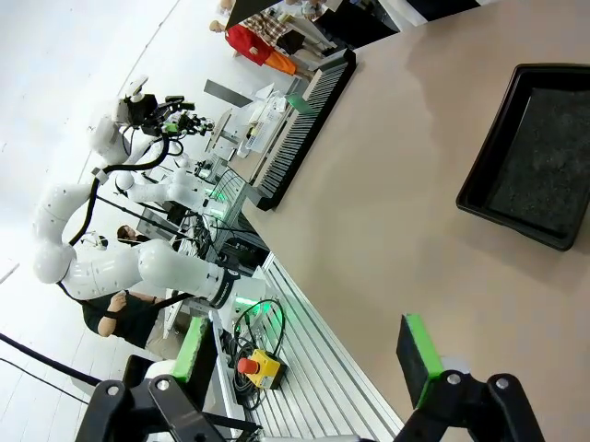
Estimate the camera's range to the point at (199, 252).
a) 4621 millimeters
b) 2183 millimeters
b
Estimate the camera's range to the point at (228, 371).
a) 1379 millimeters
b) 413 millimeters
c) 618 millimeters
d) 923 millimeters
d
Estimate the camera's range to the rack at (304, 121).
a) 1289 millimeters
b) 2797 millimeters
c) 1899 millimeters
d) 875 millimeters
d
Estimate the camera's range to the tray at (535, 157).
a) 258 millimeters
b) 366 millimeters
a
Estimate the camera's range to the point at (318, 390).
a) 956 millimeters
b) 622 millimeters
b
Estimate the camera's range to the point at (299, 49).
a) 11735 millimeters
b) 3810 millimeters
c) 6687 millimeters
b
